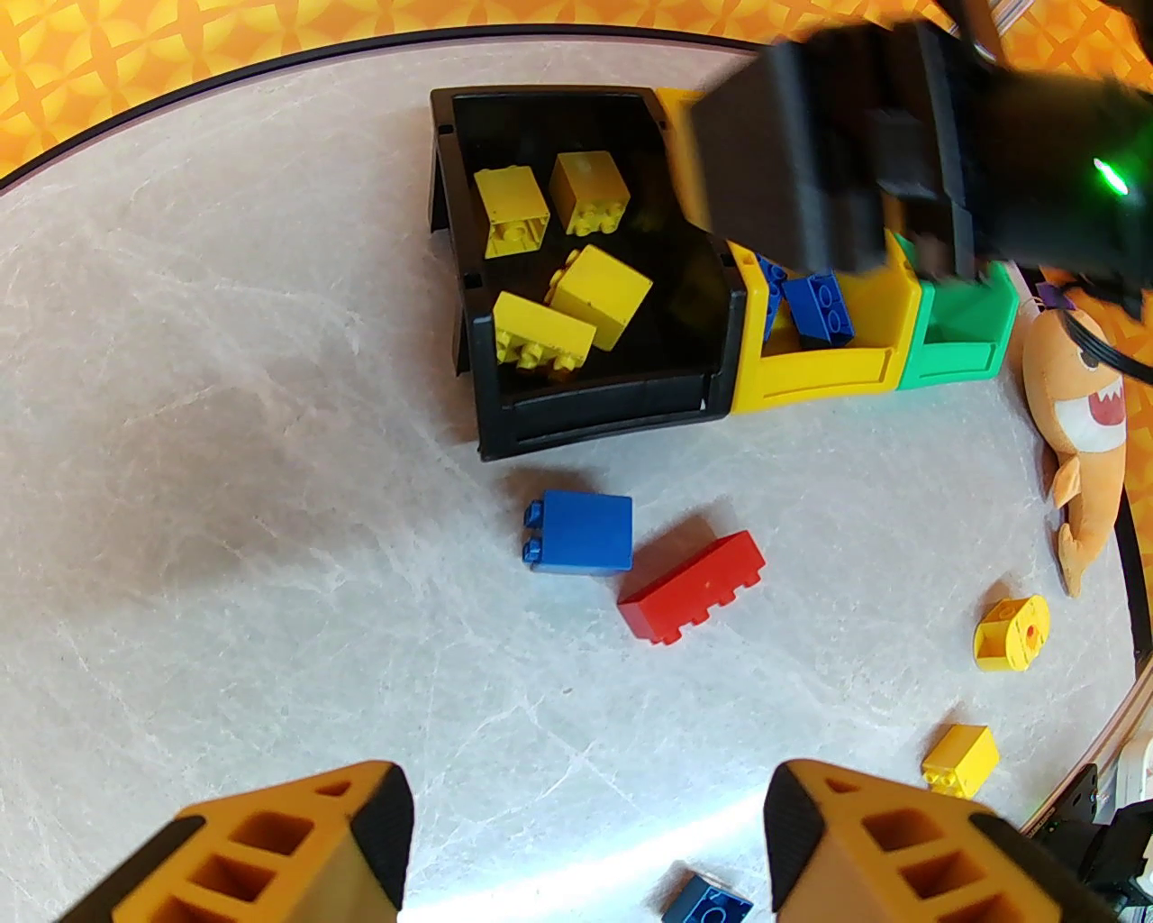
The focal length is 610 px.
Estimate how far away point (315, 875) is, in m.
0.054
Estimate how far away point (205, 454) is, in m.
0.253
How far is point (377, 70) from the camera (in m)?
0.334
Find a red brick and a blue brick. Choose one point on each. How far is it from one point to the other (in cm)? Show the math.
Red brick: at (694, 586), depth ≈ 25.7 cm
Blue brick: at (582, 532), depth ≈ 25.2 cm
Offset in the image plane ≈ 5.4 cm
Depth offset = 25.7 − 25.2 = 0.5 cm
Straight-line distance = √(offset in the image plane² + depth offset²) = √(5.4² + 0.5²) = 5.4 cm
